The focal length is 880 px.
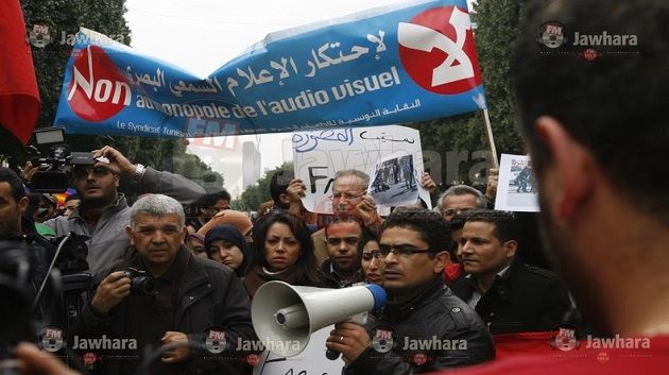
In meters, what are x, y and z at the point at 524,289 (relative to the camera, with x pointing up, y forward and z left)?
(-0.52, 4.48, -0.97)

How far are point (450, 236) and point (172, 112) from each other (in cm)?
306

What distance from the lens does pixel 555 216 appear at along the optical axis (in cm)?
98

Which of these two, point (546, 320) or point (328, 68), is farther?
point (328, 68)

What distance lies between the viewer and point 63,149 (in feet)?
16.0

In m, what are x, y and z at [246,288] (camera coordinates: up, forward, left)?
(-0.56, 4.83, 0.48)

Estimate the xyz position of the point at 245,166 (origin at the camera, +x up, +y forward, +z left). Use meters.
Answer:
(0.16, 6.76, 0.68)

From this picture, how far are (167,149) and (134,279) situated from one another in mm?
11157

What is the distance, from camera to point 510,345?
4273mm

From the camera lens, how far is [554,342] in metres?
4.06

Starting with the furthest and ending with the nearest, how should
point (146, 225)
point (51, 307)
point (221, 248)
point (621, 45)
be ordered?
point (221, 248) > point (146, 225) > point (51, 307) > point (621, 45)

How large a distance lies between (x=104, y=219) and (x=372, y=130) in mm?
2475

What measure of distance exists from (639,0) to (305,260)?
4.03 m

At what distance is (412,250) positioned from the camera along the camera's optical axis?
13.2 feet

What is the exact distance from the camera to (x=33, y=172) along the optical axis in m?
5.19

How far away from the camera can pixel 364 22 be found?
630cm

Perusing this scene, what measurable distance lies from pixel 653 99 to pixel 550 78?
0.13 metres

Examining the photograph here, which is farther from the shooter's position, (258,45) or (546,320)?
(258,45)

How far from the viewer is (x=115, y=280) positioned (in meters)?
4.16

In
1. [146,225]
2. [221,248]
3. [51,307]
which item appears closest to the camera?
[51,307]

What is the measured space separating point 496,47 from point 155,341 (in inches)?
1130

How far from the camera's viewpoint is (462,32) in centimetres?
618
